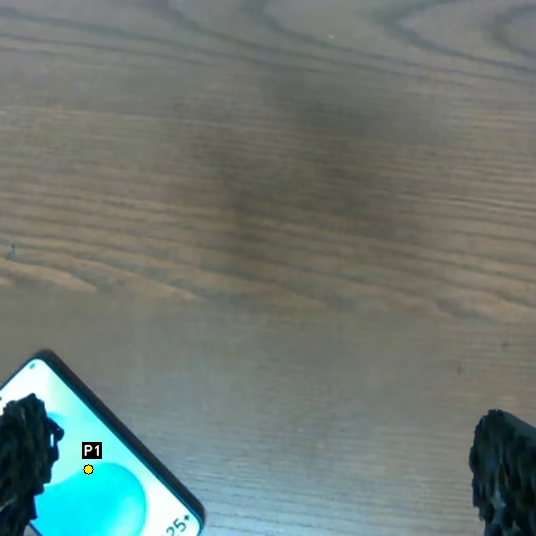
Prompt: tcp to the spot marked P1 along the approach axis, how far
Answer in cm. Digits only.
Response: 14.5

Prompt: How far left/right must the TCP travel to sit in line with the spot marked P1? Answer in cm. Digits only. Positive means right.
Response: -10.9

